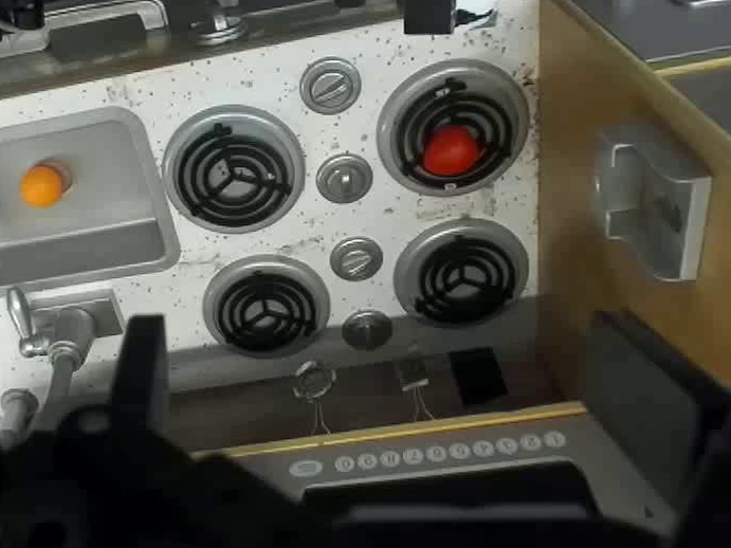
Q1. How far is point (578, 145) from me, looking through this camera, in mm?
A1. 673 mm.

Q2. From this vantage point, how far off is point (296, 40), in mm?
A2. 652 mm.

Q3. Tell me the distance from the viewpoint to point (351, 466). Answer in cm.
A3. 57.4 cm.

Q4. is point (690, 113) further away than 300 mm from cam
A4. Yes.

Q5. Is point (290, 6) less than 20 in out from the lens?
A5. No.

